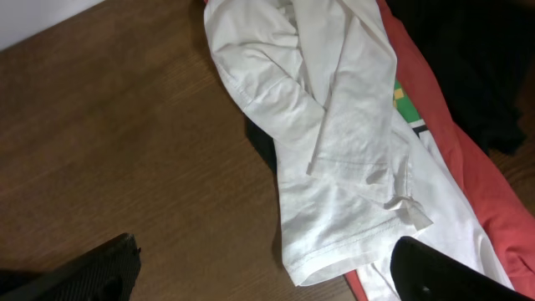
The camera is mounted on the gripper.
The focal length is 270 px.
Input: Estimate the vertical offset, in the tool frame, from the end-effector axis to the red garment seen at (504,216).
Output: 0.099 meters down
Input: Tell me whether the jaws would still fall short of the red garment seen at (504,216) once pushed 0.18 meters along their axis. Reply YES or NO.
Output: NO
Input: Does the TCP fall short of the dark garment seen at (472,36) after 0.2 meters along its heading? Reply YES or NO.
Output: YES
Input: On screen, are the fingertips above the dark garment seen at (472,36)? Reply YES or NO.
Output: NO
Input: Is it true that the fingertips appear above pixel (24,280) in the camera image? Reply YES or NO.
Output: YES
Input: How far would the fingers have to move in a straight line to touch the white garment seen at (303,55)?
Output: about 0.219 meters
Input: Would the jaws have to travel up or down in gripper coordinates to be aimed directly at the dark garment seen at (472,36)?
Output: up
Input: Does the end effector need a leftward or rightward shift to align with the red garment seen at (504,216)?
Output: right
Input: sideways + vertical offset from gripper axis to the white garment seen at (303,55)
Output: 0.037 meters to the right / 0.044 meters up
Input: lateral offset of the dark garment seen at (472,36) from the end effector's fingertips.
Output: 0.232 meters to the right
